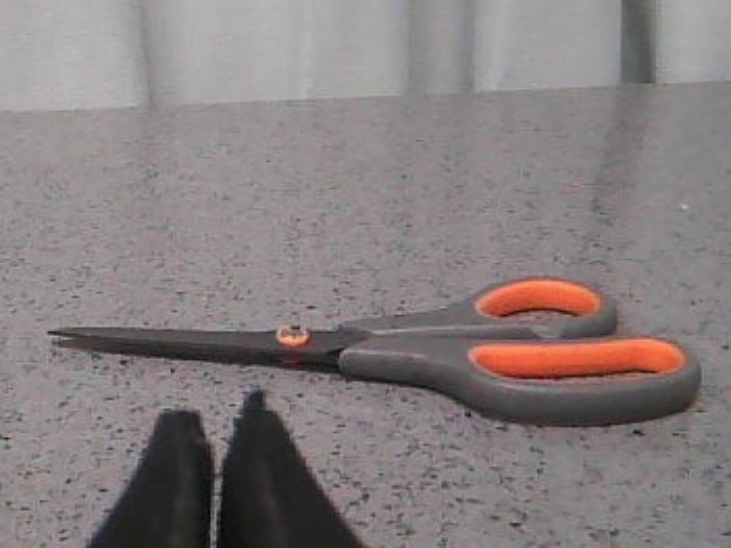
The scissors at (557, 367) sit 227 mm from the gripper's fingertips.
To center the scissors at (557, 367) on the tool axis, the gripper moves 107 mm to the right and 90 mm down.
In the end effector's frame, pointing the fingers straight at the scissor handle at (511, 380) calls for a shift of 88 mm to the right and 84 mm down.
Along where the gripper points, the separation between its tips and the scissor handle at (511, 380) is 162 mm.
